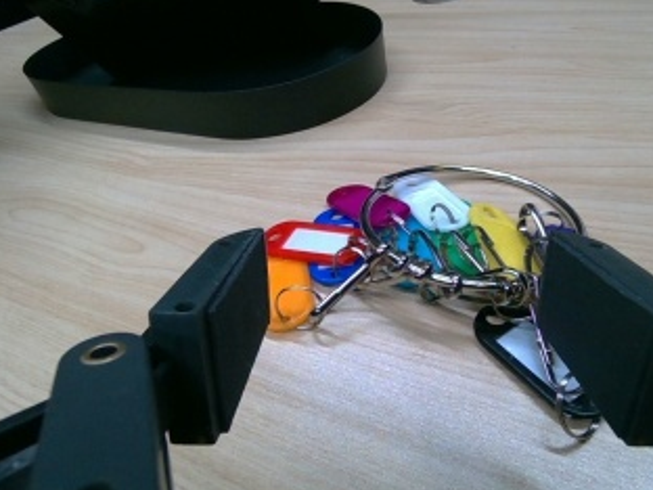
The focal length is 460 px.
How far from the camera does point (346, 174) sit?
0.755 feet

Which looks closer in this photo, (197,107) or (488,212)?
(488,212)

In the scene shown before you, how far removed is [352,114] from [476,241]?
14.4cm

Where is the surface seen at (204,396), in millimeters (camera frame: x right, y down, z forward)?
(-19, 24, 72)

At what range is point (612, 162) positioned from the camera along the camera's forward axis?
198mm

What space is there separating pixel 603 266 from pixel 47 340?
193mm

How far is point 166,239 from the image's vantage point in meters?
0.218

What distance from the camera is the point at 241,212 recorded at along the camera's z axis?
0.223m

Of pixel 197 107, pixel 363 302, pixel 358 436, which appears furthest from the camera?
pixel 197 107

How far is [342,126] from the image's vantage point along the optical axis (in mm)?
267

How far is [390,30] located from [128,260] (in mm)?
284

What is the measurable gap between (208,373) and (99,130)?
0.986 feet

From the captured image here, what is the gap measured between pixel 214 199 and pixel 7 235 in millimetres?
108

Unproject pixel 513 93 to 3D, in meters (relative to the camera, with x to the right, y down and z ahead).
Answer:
(0.112, -0.091, 0.262)

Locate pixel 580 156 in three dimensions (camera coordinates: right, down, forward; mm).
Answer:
(121, -42, 206)

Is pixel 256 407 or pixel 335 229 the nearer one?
pixel 256 407

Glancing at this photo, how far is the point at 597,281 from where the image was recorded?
0.074 m

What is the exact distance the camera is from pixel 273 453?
0.436 ft

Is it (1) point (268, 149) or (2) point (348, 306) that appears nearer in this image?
(2) point (348, 306)

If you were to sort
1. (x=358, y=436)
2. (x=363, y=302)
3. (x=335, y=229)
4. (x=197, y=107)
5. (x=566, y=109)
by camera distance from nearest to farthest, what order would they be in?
(x=358, y=436) < (x=363, y=302) < (x=335, y=229) < (x=566, y=109) < (x=197, y=107)

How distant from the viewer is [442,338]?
149mm

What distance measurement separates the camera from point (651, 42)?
11.03 inches
